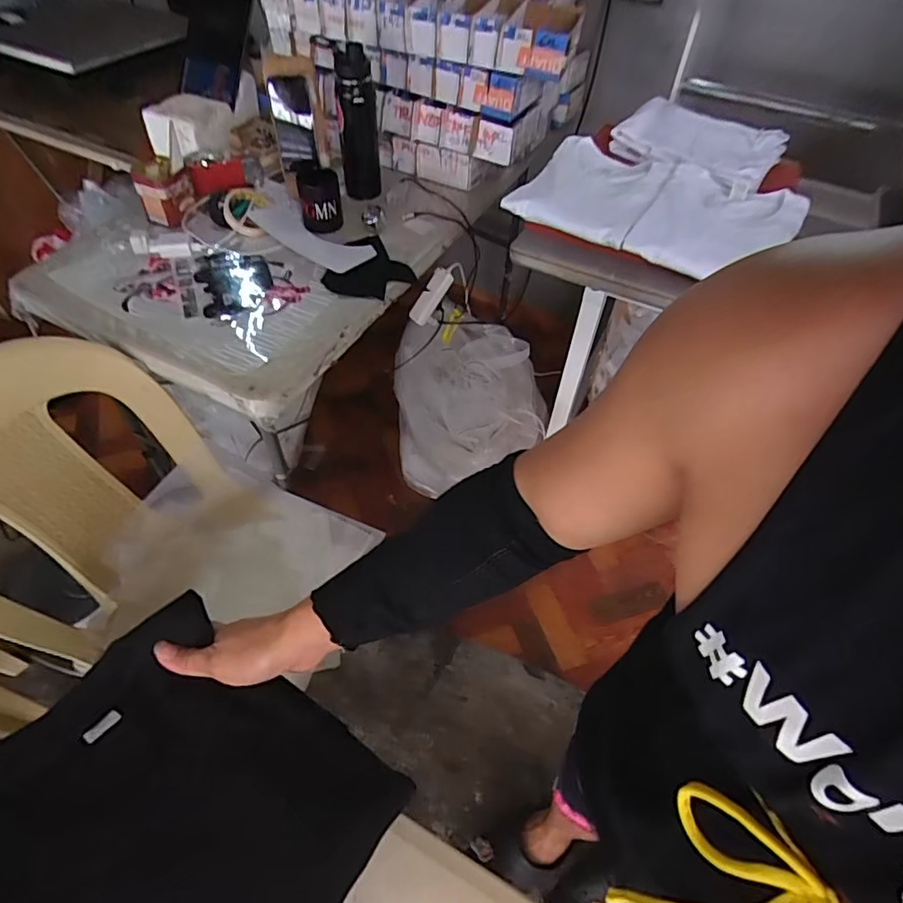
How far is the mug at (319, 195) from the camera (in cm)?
107.9
